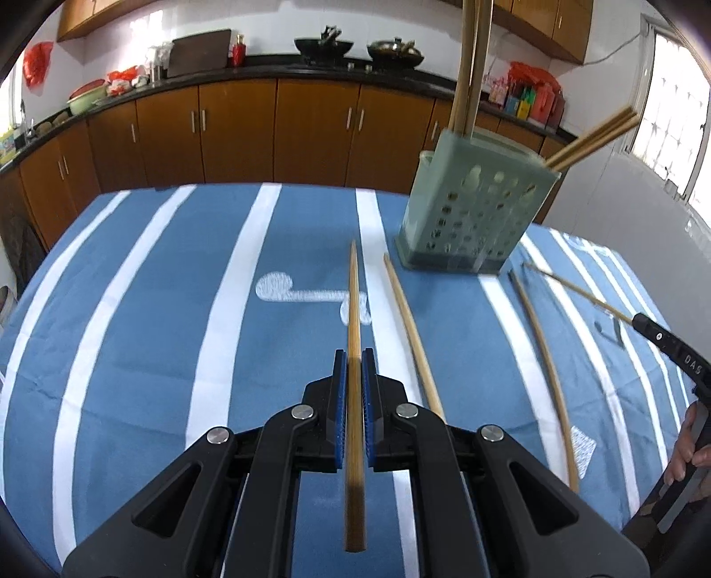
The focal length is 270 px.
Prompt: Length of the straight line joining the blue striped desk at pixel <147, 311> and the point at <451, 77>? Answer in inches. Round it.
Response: Approx. 82 inches

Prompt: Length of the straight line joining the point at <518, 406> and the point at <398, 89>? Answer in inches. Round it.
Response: Approx. 53 inches

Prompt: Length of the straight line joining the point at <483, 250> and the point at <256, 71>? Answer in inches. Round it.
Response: Approx. 49 inches

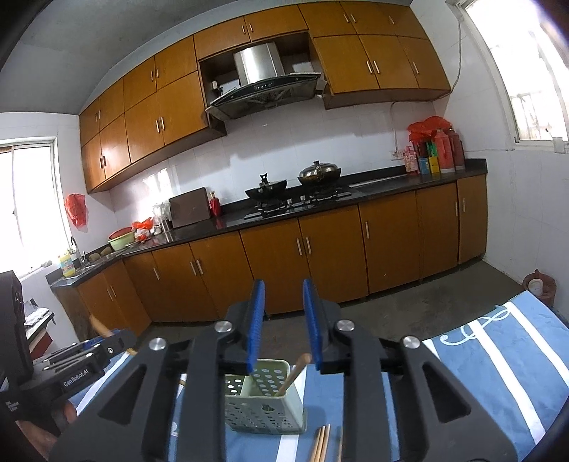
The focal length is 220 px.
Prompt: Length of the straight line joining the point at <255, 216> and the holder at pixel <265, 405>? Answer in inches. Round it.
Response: Approx. 51 inches

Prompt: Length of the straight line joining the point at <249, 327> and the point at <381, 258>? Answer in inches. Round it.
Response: Approx. 57 inches

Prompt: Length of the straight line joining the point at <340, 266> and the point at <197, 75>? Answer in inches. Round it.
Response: Approx. 70 inches

